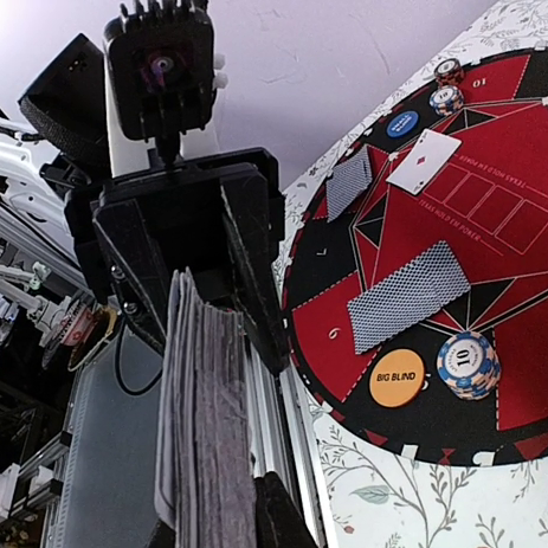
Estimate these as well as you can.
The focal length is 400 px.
Which way should the wrist camera pan, left or right, to bring the orange BIG BLIND disc at [397, 378] to the middle of the image? Answer: right
Going by the picture, should the orange BIG BLIND disc at [397, 378] be shifted right or left to make it more off-centre? Answer: right
Suppose a sheet of paper hides the photo's left half. Would most of the face-up card at [433, 148] be hidden? Answer: no
To close the sideways distance to the face-up card at [433, 148], should the arm shift right or left as seen by the wrist camera? Answer: right
